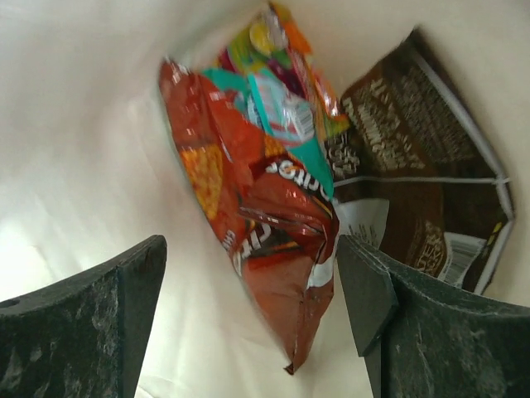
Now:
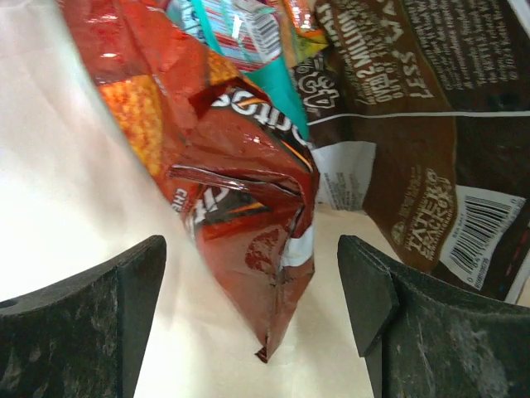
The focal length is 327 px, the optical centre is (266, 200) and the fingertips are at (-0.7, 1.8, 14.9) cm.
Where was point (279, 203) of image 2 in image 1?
[308, 241]
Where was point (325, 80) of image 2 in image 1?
[349, 149]
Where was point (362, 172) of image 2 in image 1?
[379, 223]
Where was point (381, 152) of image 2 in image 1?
[392, 208]
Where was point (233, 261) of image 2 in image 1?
[271, 285]
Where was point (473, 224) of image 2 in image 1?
[456, 262]
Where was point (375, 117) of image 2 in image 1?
[387, 180]
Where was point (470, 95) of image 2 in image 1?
[448, 167]
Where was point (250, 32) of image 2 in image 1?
[293, 120]
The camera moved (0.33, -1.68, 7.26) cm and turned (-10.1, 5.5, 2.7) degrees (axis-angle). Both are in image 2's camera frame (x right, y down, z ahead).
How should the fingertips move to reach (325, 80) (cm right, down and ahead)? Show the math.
In image 1: (349, 149)
Lens distortion: small, but there's too little parallax to triangulate reliably
Depth by eye ≈ 27.0 cm
Right of the camera = (x − centre x) × depth ÷ focal length = (325 − 266) × 27.0 ÷ 327 = 4.9 cm
Down from the camera = (y − centre y) × depth ÷ focal length = (80 − 200) × 27.0 ÷ 327 = -9.9 cm
Offset = (right, down, depth) − fingertips = (4.9, -9.9, 27.0) − (-0.7, 1.8, 14.9) = (5.6, -11.7, 12.1) cm
Would closing now pinch that exact spot? no
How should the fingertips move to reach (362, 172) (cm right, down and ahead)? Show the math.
In image 1: (379, 223)
Lens distortion: small
Without the rotation = (379, 223) rotated by (10.1, -5.5, -2.7) degrees = (345, 161)
Disparity in x = 345 − 362 = -17 px
Pixels from centre = 345 − 266 = 79 px
Depth = (focal length × move right − pixels from centre × move ahead) ÷ disparity = (327 × 0.33 − 79 × 7.26) ÷ (-17) = (107.91 − 573.54) ÷ (-17) = -465.63 ÷ (-17) = 27.4 cm
Right of the camera = (x − centre x) × depth ÷ focal length = (362 − 266) × 27.4 ÷ 327 = 8.0 cm
Down from the camera = (y − centre y) × depth ÷ focal length = (172 − 200) × 27.4 ÷ 327 = -2.3 cm
Offset = (right, down, depth) − fingertips = (8.0, -2.3, 27.4) − (-0.7, 1.8, 14.9) = (8.7, -4.1, 12.5) cm
Would closing now pinch that exact spot? no
